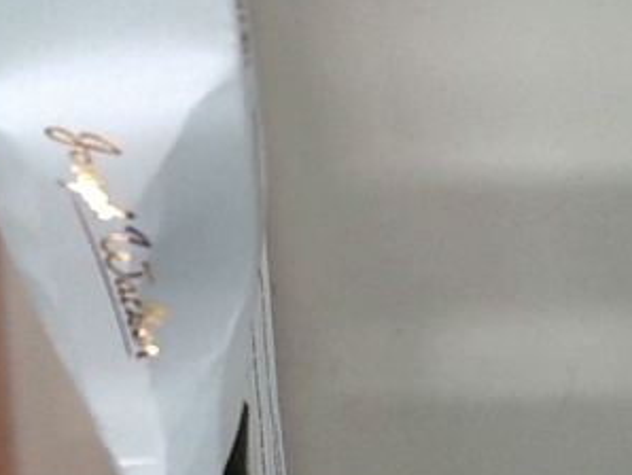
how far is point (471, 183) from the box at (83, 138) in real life 11.5 cm
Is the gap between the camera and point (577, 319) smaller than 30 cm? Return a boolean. True
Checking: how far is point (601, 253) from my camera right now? 20.3 cm
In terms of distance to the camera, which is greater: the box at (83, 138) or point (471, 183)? Point (471, 183)
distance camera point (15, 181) 10.4 cm
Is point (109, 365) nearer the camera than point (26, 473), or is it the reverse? Point (109, 365)
